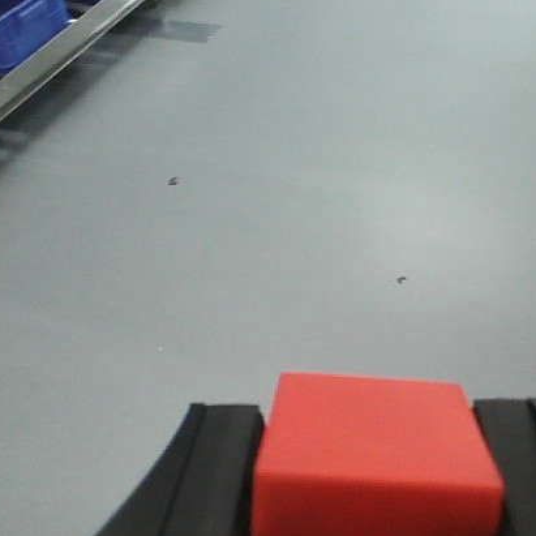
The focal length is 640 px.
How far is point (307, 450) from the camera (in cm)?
9.3
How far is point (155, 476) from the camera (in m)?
0.096
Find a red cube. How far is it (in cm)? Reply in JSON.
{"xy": [380, 485], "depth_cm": 8.8}
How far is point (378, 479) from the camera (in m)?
0.088
